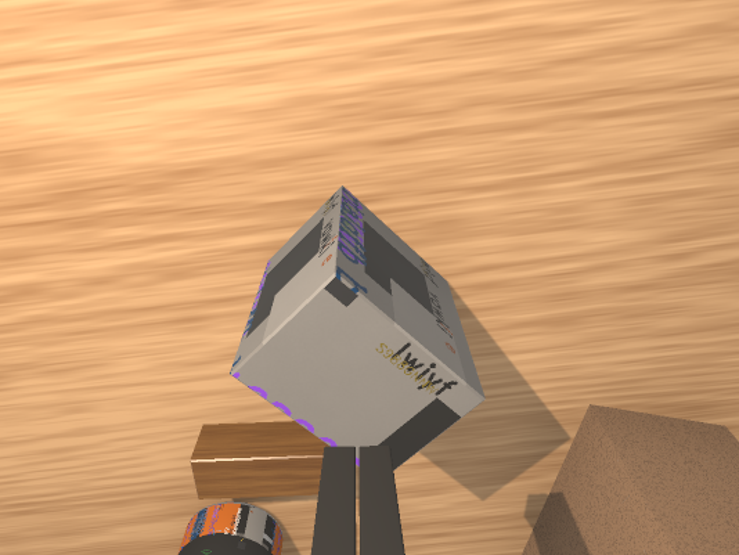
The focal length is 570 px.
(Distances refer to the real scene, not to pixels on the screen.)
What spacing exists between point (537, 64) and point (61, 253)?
212 millimetres

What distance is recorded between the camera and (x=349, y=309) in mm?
164

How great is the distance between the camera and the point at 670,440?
273 mm

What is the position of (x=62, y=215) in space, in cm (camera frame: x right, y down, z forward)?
(-12.8, -2.6, 23.9)

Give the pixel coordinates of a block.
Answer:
(256,460)

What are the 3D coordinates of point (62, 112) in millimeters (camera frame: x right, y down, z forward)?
(-119, -64, 221)

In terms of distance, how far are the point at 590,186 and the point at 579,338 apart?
0.075 m

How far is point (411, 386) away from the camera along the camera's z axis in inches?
6.95

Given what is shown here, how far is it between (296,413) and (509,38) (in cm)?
15.5

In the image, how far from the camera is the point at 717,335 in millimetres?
271

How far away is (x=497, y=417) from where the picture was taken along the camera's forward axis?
290 mm

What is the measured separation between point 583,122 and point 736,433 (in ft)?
0.627

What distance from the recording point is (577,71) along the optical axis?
0.218m

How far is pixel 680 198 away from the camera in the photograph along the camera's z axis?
241 mm

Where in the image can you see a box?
(357, 337)

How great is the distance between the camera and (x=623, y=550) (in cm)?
24.1
